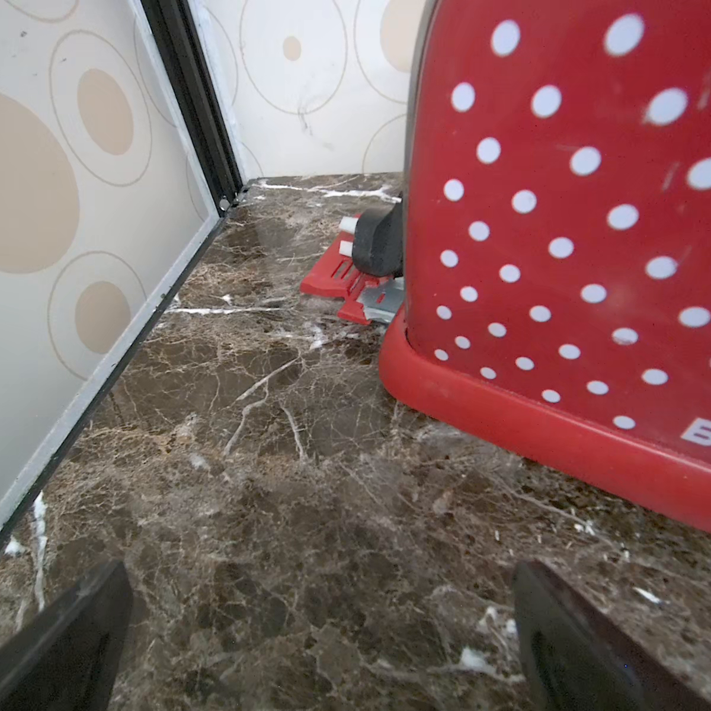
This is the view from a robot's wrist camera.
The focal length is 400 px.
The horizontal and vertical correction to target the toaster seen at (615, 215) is 8 cm to the right and 7 cm up.
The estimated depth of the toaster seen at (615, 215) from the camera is 10 cm.
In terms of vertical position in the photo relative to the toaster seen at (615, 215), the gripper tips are further down.
